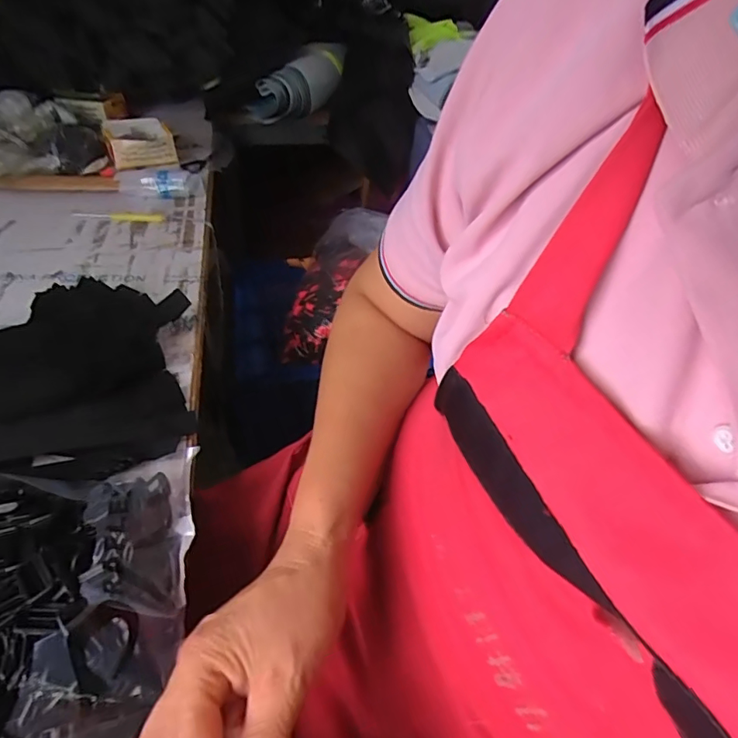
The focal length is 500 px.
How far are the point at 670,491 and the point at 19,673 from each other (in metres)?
0.366

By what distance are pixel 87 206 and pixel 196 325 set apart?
1.019ft

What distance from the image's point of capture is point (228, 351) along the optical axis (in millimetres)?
789

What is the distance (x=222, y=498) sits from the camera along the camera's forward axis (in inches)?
18.35

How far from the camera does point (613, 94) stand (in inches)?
7.32

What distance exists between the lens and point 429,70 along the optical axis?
1033 mm

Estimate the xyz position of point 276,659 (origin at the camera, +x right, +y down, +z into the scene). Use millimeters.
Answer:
(-43, 135, 234)

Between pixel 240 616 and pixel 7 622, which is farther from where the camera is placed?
pixel 7 622

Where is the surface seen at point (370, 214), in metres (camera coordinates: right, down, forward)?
(0.002, -0.256, 0.832)

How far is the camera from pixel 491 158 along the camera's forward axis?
22.2cm

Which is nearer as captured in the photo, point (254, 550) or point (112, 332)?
point (254, 550)

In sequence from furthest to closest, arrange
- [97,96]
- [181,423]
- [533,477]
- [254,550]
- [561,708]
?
[97,96] > [181,423] > [254,550] > [561,708] > [533,477]

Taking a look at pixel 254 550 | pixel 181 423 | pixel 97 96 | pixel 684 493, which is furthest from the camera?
pixel 97 96

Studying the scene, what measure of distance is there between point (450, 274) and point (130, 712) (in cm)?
29.8

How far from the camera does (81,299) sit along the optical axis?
0.509m

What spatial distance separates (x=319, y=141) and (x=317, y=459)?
0.996m

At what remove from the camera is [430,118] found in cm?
105.4

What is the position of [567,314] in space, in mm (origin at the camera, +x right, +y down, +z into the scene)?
(81, -22, 205)

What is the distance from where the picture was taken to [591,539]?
0.627 feet

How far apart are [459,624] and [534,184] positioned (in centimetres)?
22.3

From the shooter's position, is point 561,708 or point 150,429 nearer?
point 561,708

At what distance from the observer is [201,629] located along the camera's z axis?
0.244 m

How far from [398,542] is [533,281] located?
0.181m
